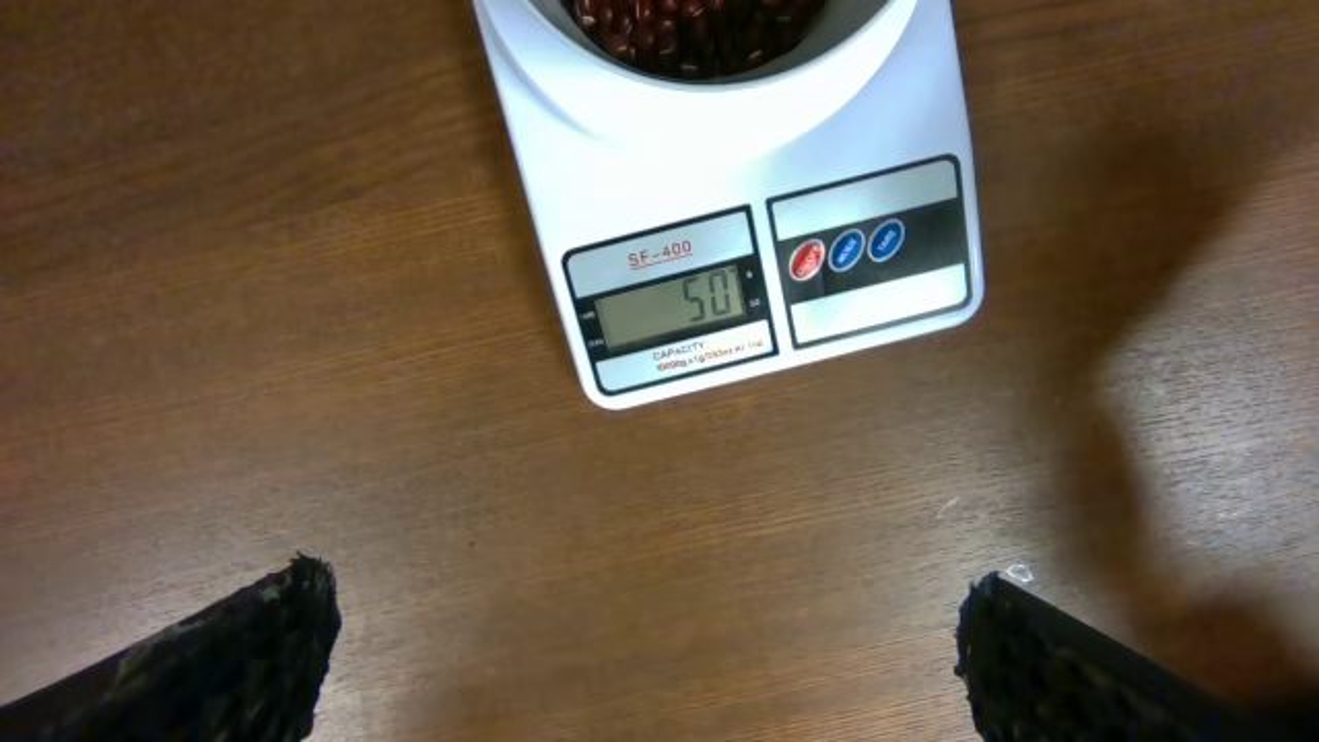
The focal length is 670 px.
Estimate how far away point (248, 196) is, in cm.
25.0
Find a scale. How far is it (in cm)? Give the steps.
Position in the image: (757, 215)
Edge pixels: (530, 209), (965, 106)
Apparent size = sqrt((965 - 530)**2 + (209 - 106)**2) = 447 px
Actual size ~ 15.3 cm
Depth = focal length * actual size / apparent size = 670 * 15.3 / 447 = 22.9 cm
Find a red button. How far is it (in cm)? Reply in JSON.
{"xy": [808, 256], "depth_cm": 23.8}
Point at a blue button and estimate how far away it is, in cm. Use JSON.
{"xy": [891, 233], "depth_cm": 23.7}
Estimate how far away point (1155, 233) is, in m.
0.259
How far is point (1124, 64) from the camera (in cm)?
24.7
